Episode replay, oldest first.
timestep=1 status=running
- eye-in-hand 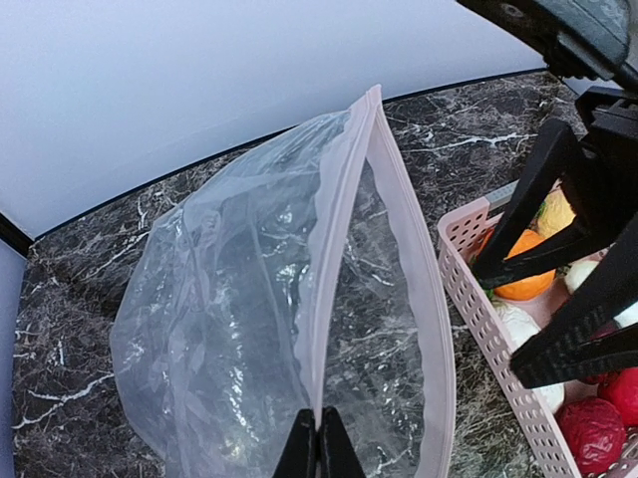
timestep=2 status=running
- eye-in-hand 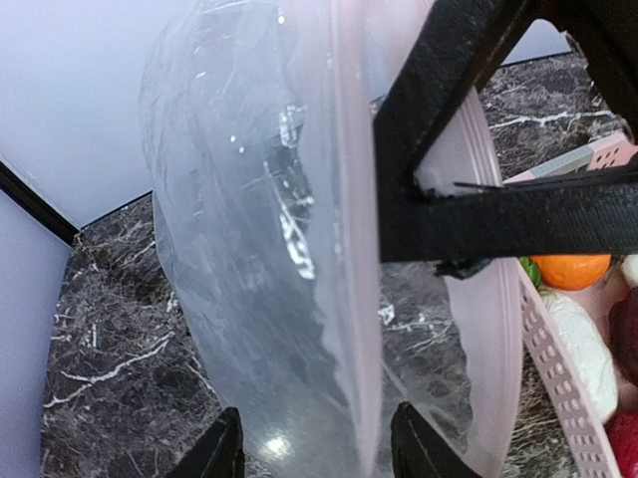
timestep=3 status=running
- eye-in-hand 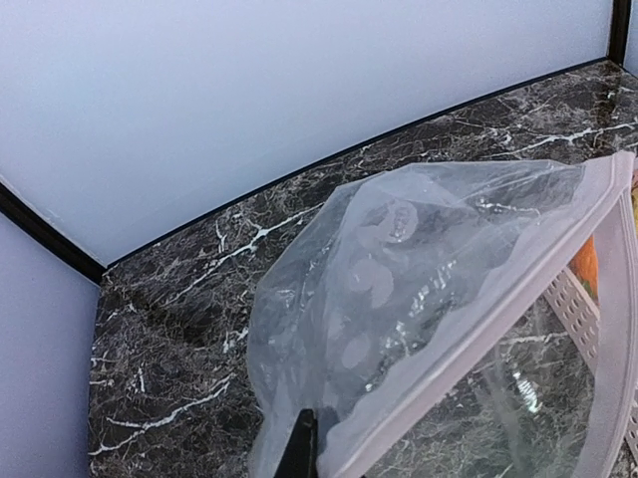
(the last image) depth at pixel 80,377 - 46.6 cm
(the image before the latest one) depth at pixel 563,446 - 18.9 cm
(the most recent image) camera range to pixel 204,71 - 40.5 cm
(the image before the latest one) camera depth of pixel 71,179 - 52.6 cm
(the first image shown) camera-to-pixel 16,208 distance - 47.9 cm
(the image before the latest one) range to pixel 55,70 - 36.8 cm
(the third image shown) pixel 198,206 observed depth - 56.9 cm
